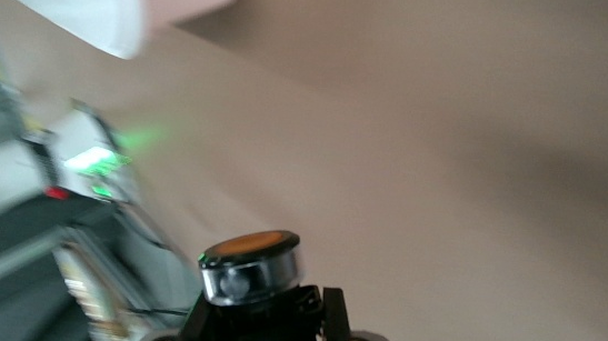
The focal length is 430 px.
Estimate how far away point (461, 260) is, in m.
0.404
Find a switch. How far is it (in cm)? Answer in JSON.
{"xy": [251, 268], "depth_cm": 13.5}
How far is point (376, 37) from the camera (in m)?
0.370
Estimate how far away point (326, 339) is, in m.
0.125
